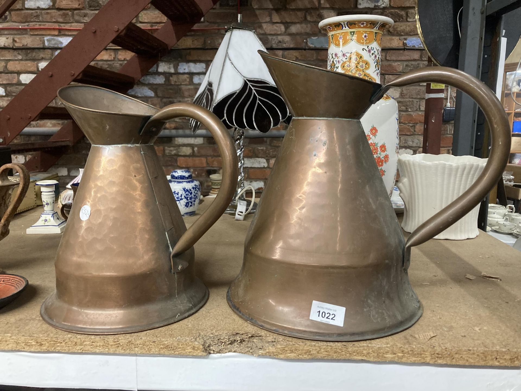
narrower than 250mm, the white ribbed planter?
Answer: Yes.
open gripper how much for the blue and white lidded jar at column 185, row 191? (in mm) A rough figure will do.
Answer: 62mm.
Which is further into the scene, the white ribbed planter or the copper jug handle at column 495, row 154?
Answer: The white ribbed planter.
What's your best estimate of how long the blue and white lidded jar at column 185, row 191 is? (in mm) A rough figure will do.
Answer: 104mm.
